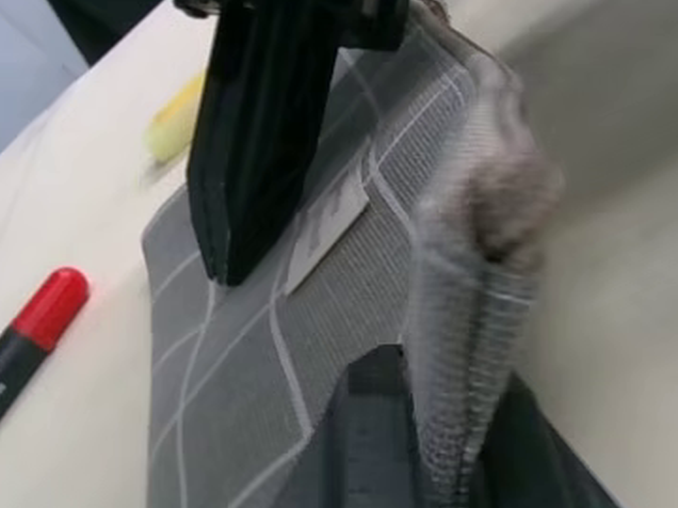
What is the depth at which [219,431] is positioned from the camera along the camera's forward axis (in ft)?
0.51

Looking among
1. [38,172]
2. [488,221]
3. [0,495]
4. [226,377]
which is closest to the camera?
[488,221]

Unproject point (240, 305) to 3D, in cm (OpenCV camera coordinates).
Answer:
(-2.5, 1.3, 19.1)

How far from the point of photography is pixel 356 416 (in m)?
0.07

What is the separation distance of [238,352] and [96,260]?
0.21 m

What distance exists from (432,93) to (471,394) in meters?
0.11

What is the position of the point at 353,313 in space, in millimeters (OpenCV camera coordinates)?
(3, 12, 143)

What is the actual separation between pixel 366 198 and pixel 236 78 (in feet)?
0.17

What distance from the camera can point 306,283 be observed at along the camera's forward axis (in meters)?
0.17

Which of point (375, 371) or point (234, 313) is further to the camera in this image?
point (234, 313)

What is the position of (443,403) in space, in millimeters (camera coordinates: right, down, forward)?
(9, 13, 66)

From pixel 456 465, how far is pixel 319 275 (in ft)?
0.33

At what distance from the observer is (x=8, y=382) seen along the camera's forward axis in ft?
1.00

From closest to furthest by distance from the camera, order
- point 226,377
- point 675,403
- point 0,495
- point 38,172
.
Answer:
point 675,403, point 226,377, point 0,495, point 38,172

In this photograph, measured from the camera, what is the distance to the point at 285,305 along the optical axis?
0.551ft

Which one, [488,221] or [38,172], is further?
[38,172]

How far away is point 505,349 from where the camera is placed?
0.217 feet

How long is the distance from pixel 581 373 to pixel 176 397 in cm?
10.0

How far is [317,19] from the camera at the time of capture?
0.605ft

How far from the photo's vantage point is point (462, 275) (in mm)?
64

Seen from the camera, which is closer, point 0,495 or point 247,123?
point 247,123

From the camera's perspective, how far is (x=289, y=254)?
186 millimetres

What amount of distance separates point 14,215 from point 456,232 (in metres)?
0.52
